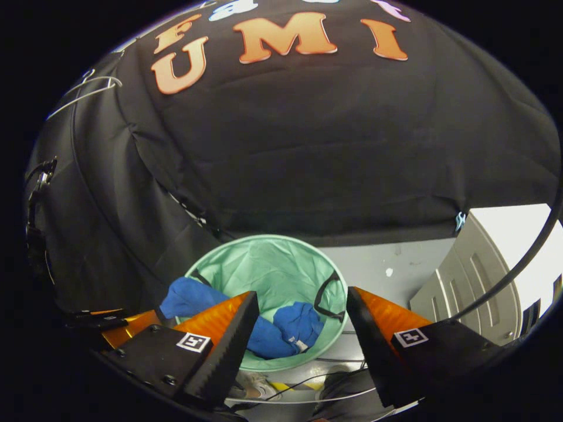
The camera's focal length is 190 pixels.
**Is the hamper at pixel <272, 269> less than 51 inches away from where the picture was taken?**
yes

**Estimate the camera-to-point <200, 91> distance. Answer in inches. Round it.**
22 inches

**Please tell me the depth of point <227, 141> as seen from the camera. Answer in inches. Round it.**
28 inches

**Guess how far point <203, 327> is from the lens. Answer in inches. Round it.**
3 inches

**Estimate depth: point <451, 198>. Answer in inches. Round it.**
30 inches

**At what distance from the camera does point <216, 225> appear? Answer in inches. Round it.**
43 inches

